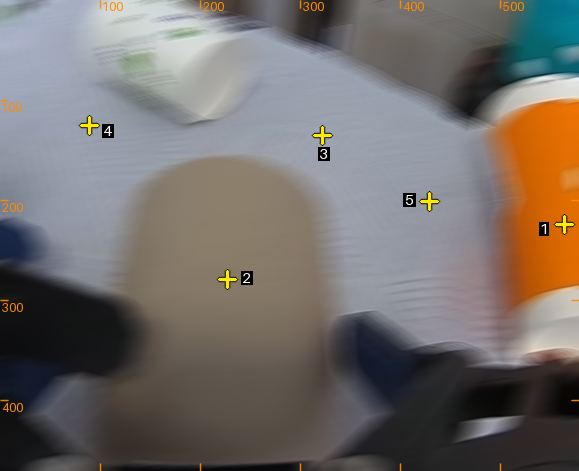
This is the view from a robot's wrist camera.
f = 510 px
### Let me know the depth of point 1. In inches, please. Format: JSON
{"result_in": 7.9}

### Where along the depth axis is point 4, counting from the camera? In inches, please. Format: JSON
{"result_in": 10.9}

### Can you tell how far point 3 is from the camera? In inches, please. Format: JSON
{"result_in": 11.8}

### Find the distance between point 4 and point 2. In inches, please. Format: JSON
{"result_in": 8.0}

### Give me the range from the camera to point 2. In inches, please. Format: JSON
{"result_in": 4.7}

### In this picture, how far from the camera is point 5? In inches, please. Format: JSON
{"result_in": 10.8}

